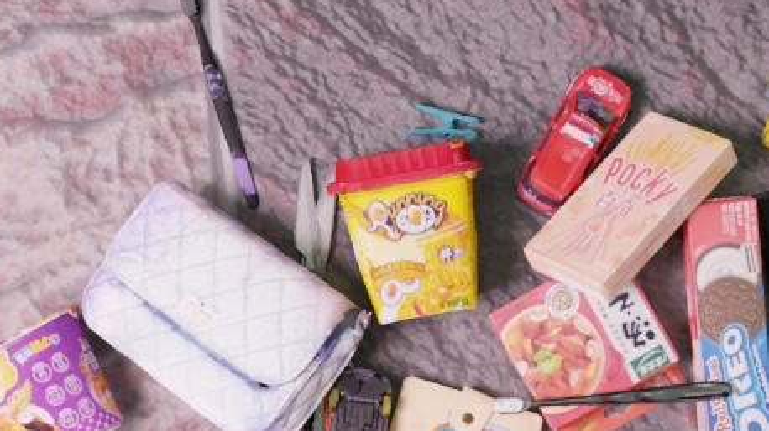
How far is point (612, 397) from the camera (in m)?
1.152
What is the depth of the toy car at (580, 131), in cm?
119.6
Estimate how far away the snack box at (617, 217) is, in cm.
116.6
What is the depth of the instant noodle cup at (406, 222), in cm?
116.6
